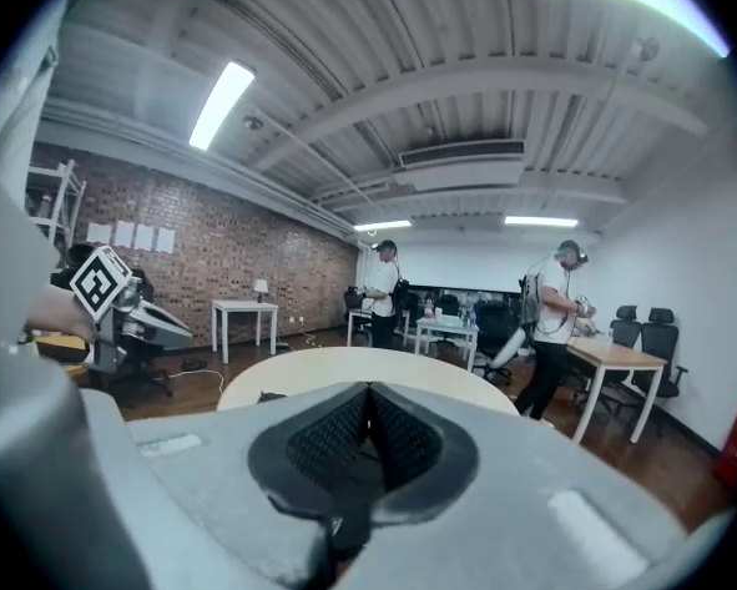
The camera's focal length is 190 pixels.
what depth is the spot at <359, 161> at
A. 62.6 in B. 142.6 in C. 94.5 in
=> C.
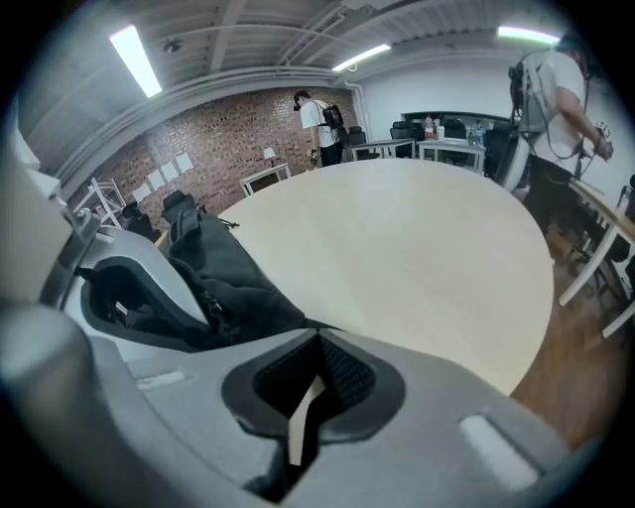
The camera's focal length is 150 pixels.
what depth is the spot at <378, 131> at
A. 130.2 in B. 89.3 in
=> A.
